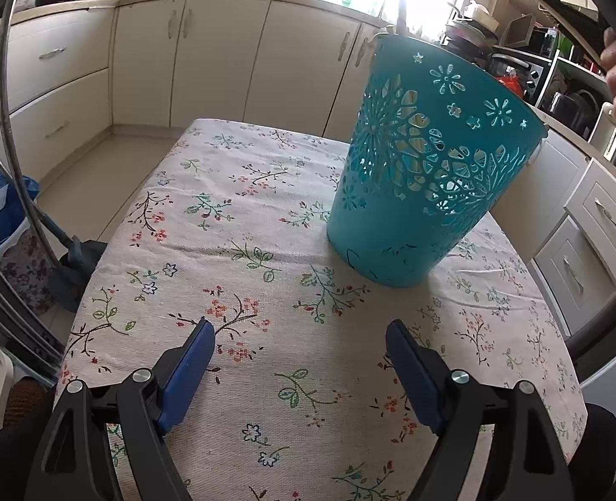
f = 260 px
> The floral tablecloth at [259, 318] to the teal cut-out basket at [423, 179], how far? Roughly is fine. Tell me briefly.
About 12 centimeters, straight-line.
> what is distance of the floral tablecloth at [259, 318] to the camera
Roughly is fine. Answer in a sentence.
The floral tablecloth at [259, 318] sits about 14 centimeters away.
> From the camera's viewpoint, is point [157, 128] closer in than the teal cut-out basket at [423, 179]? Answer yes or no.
No
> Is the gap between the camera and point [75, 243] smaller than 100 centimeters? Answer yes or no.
Yes
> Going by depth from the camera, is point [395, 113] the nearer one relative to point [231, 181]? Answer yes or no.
Yes
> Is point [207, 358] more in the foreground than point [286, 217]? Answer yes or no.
Yes
